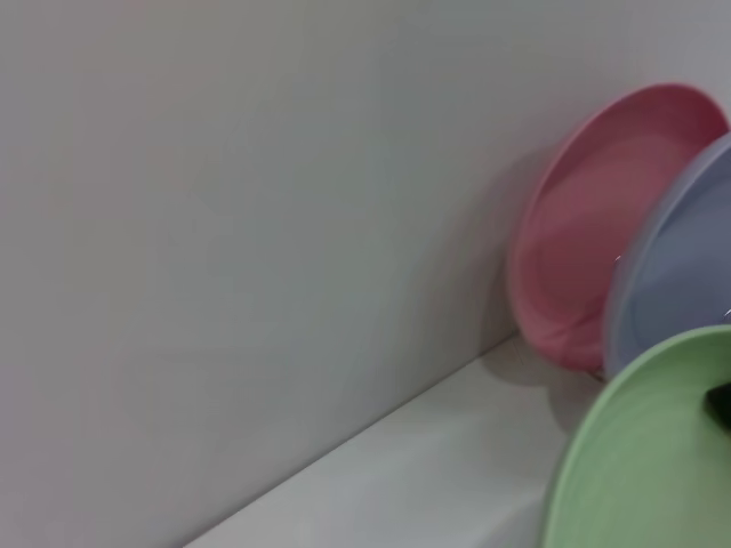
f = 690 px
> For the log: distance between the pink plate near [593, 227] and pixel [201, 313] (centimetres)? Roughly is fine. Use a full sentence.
distance from the pink plate near [593, 227] to pixel [201, 313] is roughly 28 cm
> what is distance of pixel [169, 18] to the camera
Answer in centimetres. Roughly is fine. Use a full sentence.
The scene depth at pixel [169, 18] is 28 cm.
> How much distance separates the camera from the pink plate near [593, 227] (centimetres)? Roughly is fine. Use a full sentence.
From the lens, the pink plate near [593, 227] is about 48 cm away.
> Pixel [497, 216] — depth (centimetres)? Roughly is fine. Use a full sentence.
Seen from the camera, pixel [497, 216] lies at a depth of 47 cm.
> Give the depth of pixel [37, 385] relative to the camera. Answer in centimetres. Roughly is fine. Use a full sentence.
From the viewpoint of this photo, pixel [37, 385] is 33 cm away.
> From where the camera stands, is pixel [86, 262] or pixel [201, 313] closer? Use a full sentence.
In the comparison between pixel [86, 262] and pixel [201, 313], the closer to the camera is pixel [86, 262].
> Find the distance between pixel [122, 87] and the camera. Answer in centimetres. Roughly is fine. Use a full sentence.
Measured from the camera, pixel [122, 87] is 28 cm away.
